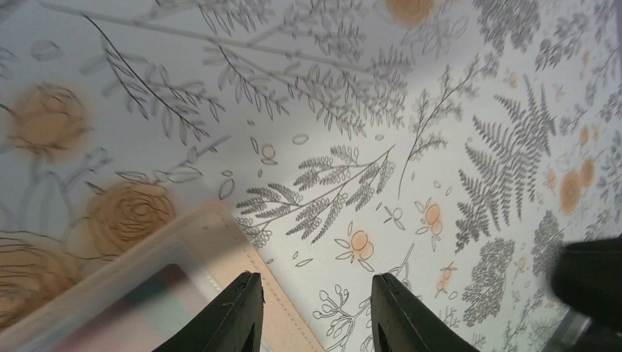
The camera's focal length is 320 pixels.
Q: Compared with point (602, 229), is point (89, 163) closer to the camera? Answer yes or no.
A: Yes.
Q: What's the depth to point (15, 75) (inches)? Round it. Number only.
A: 4
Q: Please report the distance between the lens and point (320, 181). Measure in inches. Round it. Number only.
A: 6
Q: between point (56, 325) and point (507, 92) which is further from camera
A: point (507, 92)
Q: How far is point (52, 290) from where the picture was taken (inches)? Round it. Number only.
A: 4
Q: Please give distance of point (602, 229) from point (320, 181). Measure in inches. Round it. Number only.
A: 14
